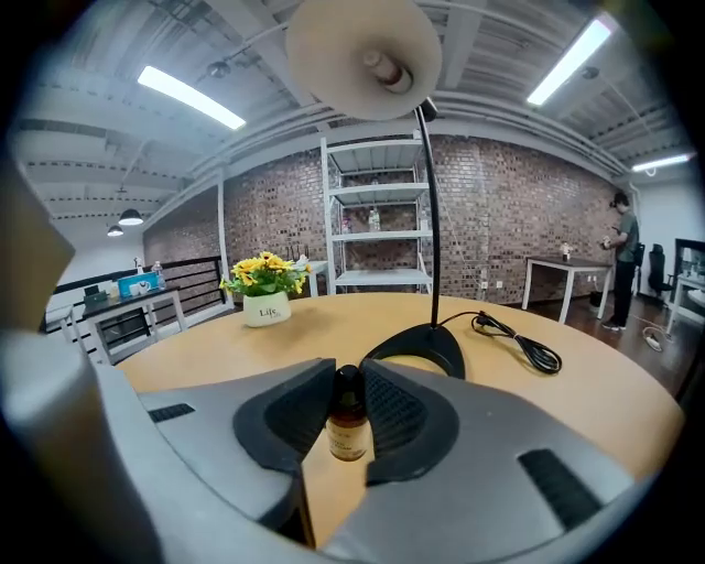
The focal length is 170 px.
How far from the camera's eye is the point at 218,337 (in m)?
0.328

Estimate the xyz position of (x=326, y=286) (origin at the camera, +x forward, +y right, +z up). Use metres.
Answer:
(2.372, -0.318, -0.163)

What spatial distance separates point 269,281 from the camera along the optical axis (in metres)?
0.380

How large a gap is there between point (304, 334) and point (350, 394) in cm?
27.4

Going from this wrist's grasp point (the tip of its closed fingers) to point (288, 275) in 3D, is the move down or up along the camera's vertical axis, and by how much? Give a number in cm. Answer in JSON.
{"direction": "up", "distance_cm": 5.2}

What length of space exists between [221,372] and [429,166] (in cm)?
48.5

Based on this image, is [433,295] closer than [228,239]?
Yes

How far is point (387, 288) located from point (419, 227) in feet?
2.865

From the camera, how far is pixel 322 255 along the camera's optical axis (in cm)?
230.4

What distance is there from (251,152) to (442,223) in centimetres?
318.8

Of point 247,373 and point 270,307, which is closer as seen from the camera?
point 247,373

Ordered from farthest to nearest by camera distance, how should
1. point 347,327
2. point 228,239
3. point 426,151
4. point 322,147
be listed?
point 228,239 → point 322,147 → point 347,327 → point 426,151

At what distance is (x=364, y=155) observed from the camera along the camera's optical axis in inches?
59.02

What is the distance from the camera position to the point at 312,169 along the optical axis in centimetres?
210.7

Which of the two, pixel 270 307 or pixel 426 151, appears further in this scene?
pixel 270 307

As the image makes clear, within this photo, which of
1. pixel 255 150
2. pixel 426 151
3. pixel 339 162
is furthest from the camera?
pixel 255 150

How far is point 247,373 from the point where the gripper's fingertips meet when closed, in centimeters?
22.2

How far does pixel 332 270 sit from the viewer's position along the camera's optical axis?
1.578 m

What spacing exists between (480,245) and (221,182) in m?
4.212

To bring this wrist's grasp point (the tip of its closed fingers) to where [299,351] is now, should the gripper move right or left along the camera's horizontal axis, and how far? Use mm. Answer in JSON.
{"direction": "left", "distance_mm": 85}

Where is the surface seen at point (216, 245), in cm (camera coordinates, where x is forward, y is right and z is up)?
(273.5, -259.2, 59.9)

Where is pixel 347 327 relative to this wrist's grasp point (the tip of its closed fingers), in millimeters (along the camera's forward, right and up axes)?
(266, 4, -67)

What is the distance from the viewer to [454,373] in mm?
181

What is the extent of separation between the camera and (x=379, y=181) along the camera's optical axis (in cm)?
194.7

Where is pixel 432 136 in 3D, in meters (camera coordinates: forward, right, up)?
(1.692, 1.119, 1.868)

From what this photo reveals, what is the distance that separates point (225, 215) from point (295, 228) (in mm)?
1580

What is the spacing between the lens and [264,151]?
217.8 cm
